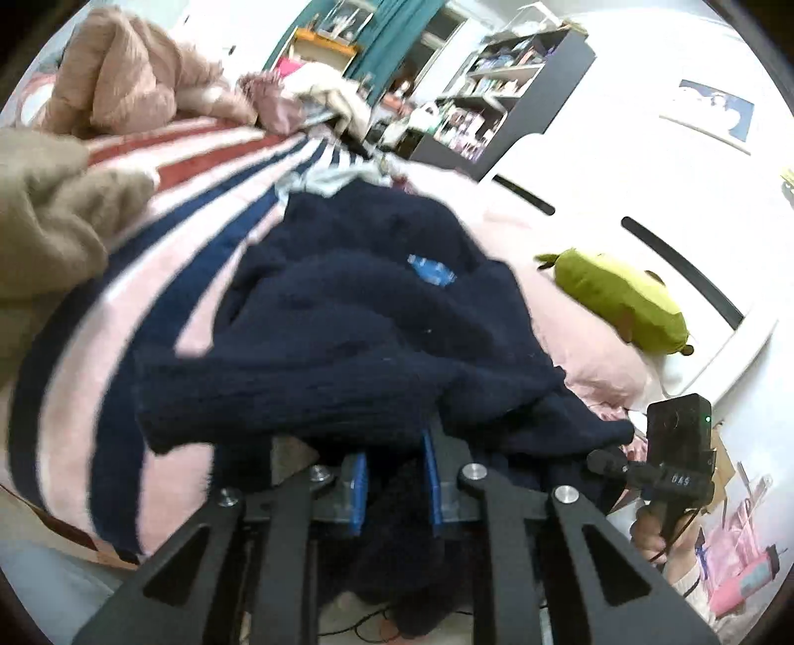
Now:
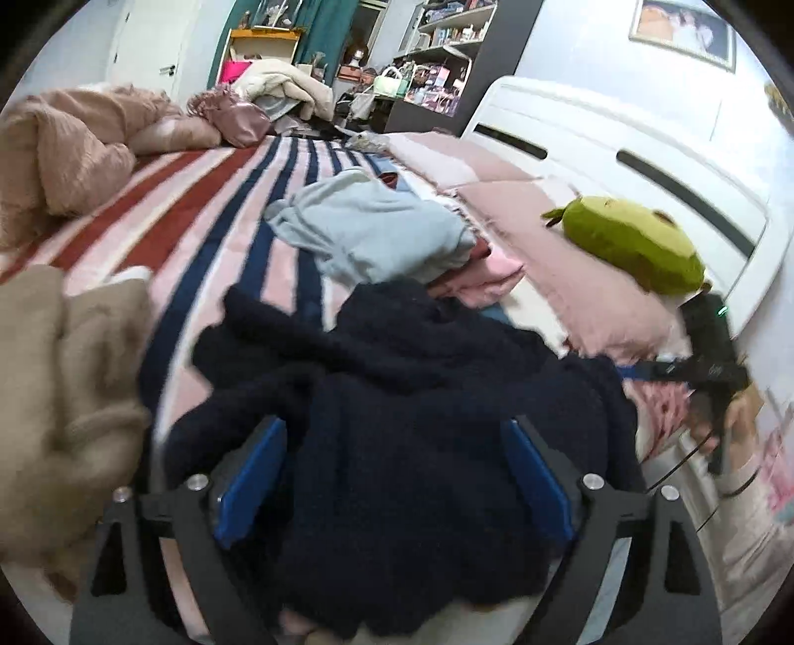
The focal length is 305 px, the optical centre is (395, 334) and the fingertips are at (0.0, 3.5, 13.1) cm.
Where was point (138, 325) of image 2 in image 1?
[134, 200]
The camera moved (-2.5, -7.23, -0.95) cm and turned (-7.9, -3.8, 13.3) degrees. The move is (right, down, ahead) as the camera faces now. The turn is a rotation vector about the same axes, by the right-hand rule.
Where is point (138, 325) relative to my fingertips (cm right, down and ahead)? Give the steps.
Match in image 1: (134, 200)
Lens distortion: too large to triangulate
Depth: about 16.7 cm
Right of the camera: about -19.3 cm
Down from the camera: about -0.7 cm
From the fingertips = (right, down, depth) - fingertips = (-19.3, -0.7, 16.7) - (0.0, 3.5, 13.1) = (-19.3, -4.2, 3.6) cm
Is that point where the fingertips would close? no
